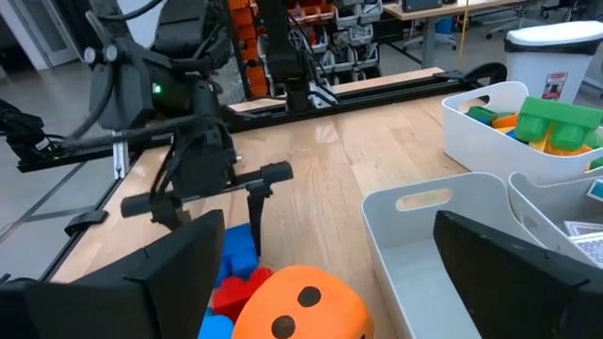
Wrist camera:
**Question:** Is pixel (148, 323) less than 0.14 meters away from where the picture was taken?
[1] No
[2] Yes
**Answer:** [2] Yes

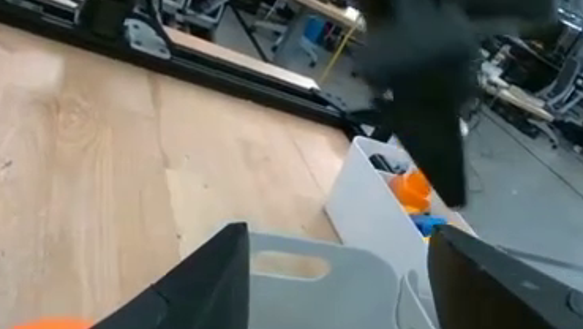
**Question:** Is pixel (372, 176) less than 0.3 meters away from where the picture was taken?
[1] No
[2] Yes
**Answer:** [1] No

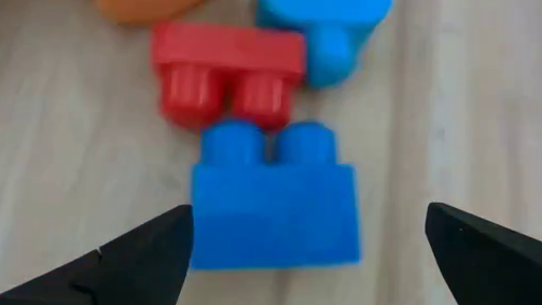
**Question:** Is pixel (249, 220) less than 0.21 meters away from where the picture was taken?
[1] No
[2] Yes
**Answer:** [2] Yes

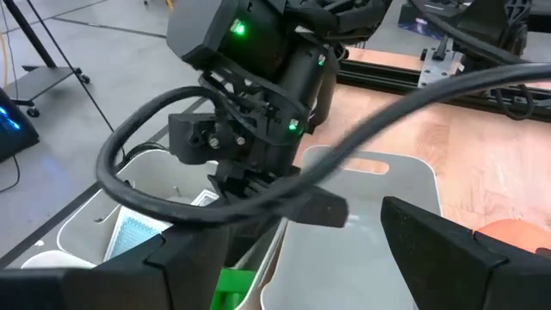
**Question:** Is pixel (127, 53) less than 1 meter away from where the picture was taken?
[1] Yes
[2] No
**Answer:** [2] No

